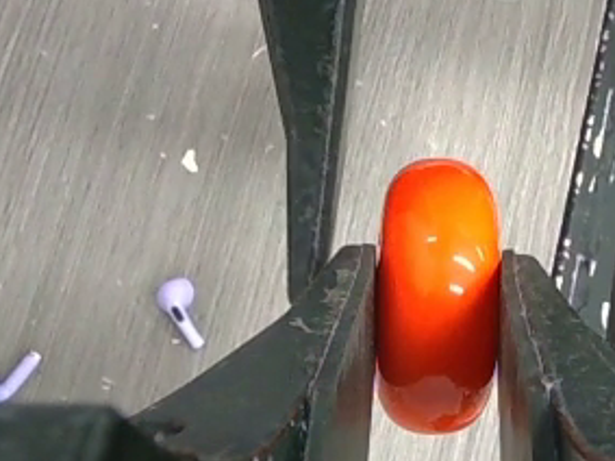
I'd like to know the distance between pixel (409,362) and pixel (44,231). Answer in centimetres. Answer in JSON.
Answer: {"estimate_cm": 29.5}
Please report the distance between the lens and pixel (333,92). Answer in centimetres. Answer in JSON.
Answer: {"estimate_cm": 14.2}
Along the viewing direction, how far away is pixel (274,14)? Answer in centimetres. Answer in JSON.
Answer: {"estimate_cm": 13.5}
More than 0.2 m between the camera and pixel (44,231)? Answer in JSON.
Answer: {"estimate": true}
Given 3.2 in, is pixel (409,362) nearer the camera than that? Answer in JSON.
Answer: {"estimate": false}
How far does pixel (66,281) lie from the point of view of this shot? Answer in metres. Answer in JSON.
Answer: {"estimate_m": 0.397}
